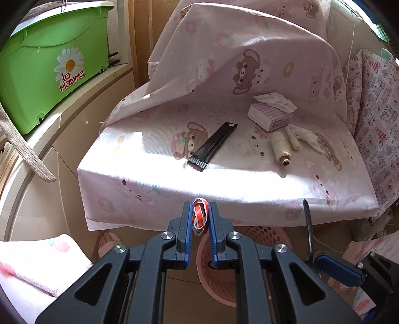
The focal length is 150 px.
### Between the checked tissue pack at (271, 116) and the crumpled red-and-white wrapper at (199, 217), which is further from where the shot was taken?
The checked tissue pack is deeper.

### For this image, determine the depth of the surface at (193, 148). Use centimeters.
19.8 cm.

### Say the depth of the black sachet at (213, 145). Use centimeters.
19.7 cm.

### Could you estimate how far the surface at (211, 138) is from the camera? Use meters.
Approximately 0.204 m.

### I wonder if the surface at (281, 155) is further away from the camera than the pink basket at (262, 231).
No.

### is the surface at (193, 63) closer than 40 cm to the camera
Yes.

